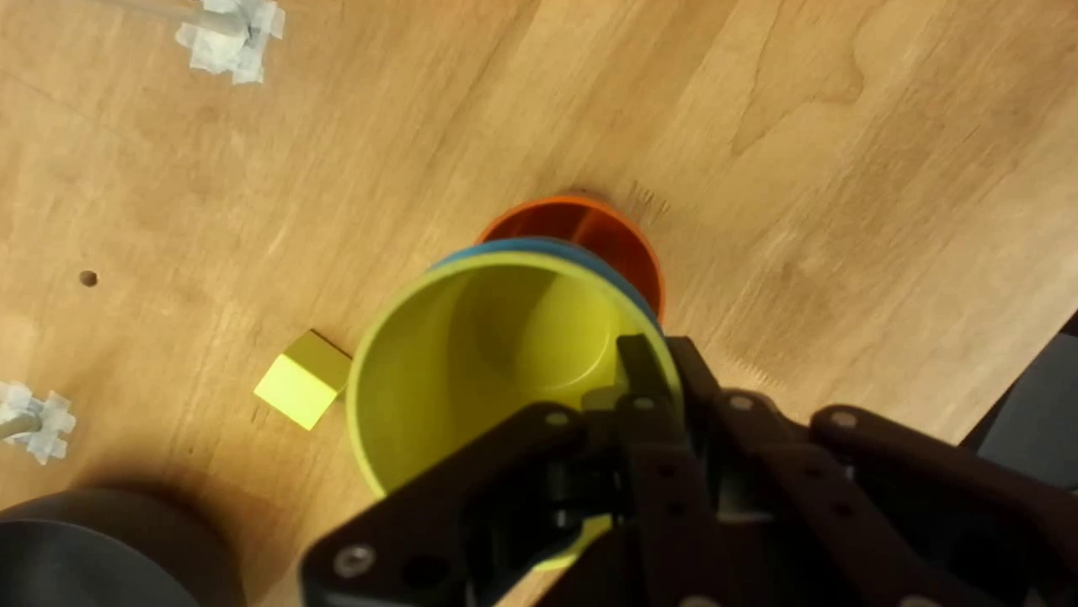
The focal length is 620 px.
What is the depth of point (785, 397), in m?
0.327
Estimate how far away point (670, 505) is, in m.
0.090
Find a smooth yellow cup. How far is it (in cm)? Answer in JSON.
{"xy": [488, 342], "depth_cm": 22.2}
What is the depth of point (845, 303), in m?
0.312
